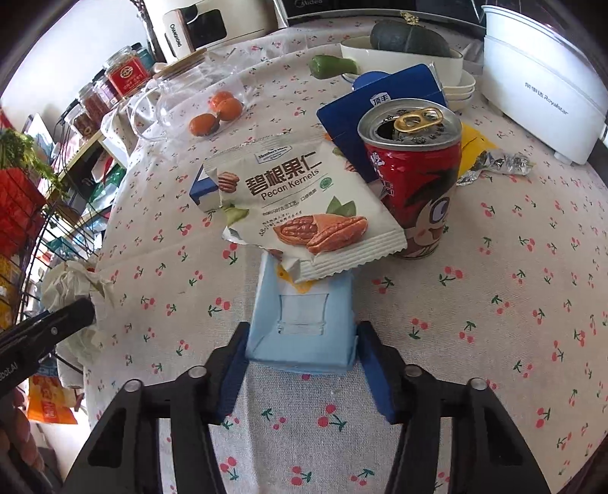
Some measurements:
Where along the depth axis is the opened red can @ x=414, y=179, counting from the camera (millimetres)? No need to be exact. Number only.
80
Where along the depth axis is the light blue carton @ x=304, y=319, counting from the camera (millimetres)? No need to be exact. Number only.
99
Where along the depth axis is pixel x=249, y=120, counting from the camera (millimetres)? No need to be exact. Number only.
261
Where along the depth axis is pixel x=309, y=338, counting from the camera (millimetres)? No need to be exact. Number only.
96
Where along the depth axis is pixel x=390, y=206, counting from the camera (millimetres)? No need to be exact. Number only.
97
